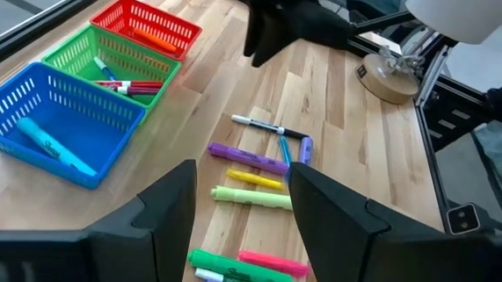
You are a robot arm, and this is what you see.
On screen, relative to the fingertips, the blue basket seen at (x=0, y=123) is higher.
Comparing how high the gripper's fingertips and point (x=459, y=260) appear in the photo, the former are higher.
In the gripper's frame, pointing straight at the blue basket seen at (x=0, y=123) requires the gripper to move down.
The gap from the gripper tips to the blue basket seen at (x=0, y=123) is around 34 centimetres.
